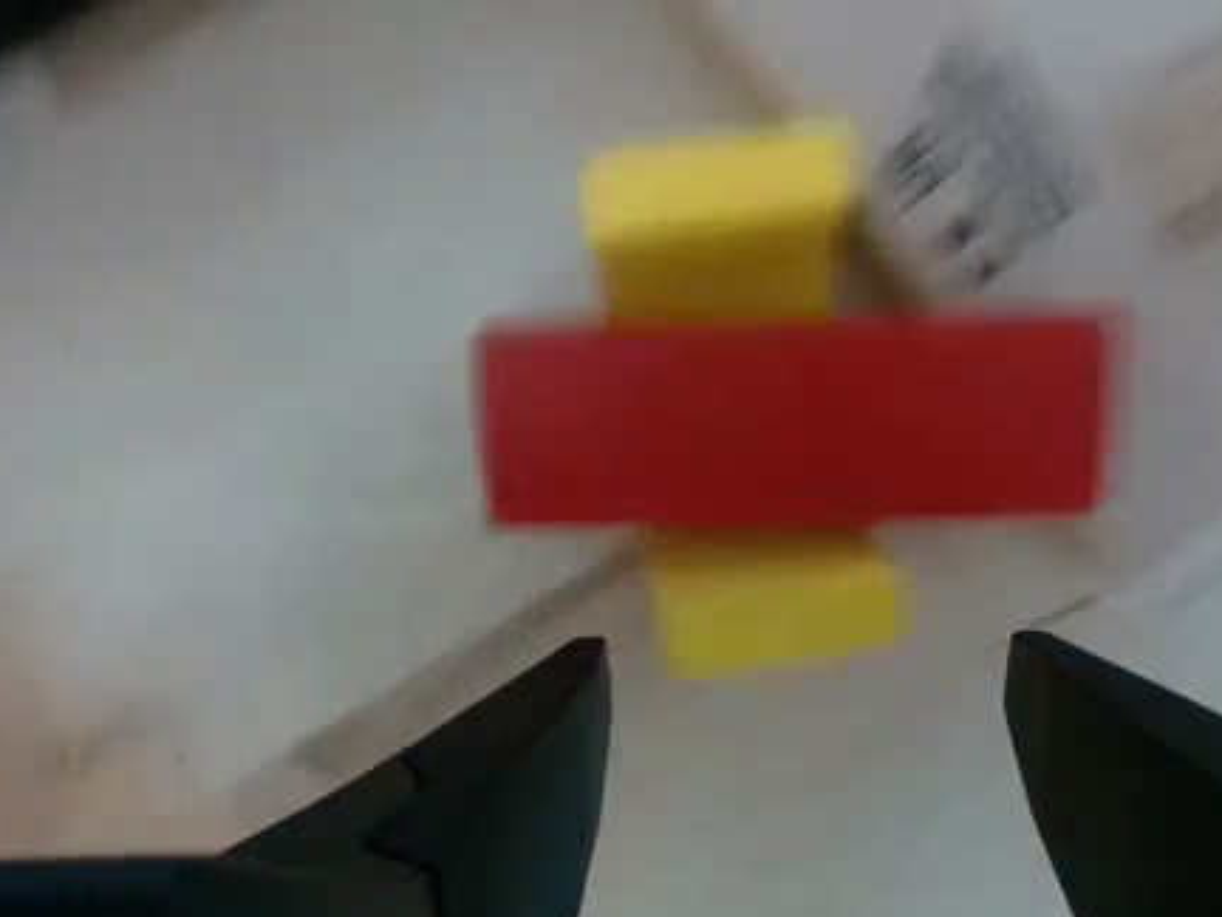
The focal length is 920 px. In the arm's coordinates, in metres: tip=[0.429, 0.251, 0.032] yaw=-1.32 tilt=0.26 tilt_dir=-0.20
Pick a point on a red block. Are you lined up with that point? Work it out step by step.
Red block: pixel (799, 423)
Where the gripper would land: (804, 675)
Offset right in the picture: about -0.002 m
Offset up in the picture: about 0.030 m
Picture right, in the arm's axes = (cos(yaw), sin(yaw)) = (cos(-1.32), sin(-1.32)) = (0.248, -0.969)
Picture up, in the arm's axes = (-sin(yaw), cos(yaw)) = (0.969, 0.248)
Move = offset right * picture right + offset up * picture up = -0.002 * (0.248, -0.969) + 0.030 * (0.969, 0.248) = (0.029, 0.009) m
New position = tip + move = (0.429, 0.251) + (0.029, 0.009) = (0.458, 0.260) m
Length of the move = sqrt(0.029^2 + 0.009^2) = 0.030 m
Lined up (within 0.02 m)? 0.030 >= 0.02, so no
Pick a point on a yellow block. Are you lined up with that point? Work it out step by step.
Yellow block: pixel (773, 598)
Where the gripper would land: (804, 675)
Offset right in the picture: about -0.004 m
Offset up in the picture: about 0.009 m
Picture right, in the arm's axes = (cos(yaw), sin(yaw)) = (cos(-1.32), sin(-1.32)) = (0.248, -0.969)
Picture up, in the arm's axes = (-sin(yaw), cos(yaw)) = (0.969, 0.248)
Move = offset right * picture right + offset up * picture up = -0.004 * (0.248, -0.969) + 0.009 * (0.969, 0.248) = (0.008, 0.006) m
New position = tip + move = (0.429, 0.251) + (0.008, 0.006) = (0.437, 0.257) m
Length of the move = sqrt(0.008^2 + 0.006^2) = 0.010 m
Lined up (within 0.02 m)? 0.010 < 0.02, so yes
